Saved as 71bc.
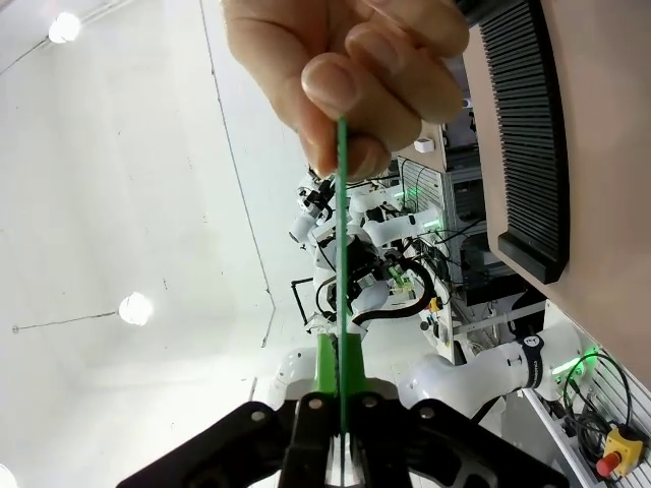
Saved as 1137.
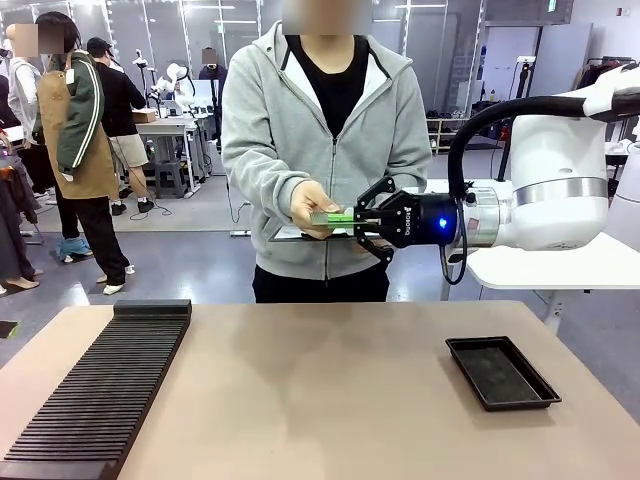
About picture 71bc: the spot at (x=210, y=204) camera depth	5.00 m
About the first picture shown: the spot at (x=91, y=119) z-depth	4.36 m
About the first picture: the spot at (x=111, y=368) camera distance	4.54 m
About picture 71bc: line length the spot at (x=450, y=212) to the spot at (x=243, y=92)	3.85 m
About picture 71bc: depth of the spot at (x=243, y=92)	4.53 m
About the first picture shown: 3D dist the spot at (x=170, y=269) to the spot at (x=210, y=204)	1.20 m
